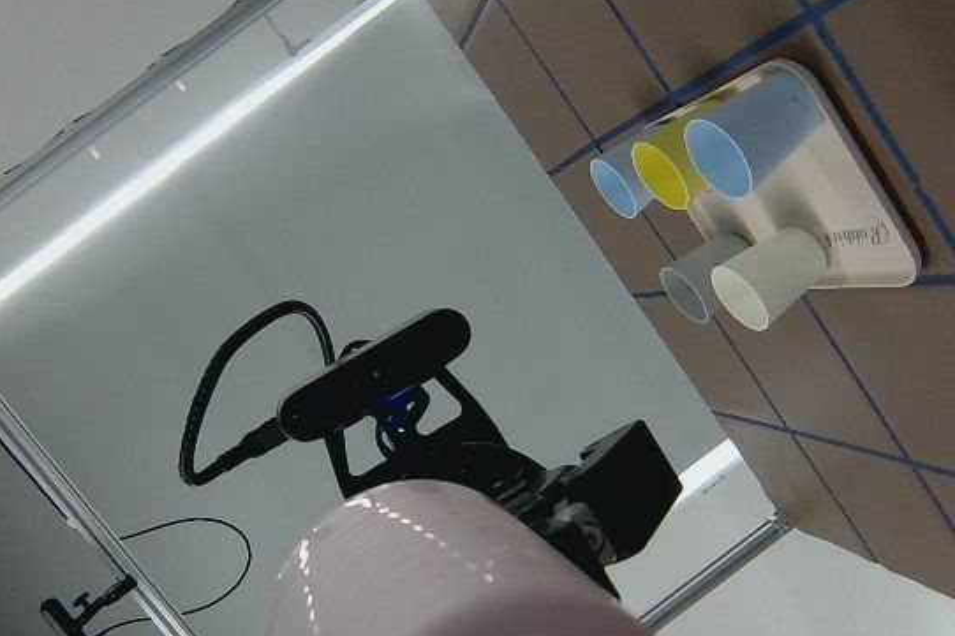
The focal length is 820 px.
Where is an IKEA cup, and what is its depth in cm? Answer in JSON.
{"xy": [737, 145], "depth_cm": 62.7}
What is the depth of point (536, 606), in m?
0.127
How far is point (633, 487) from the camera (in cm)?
23.6
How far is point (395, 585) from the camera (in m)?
0.141
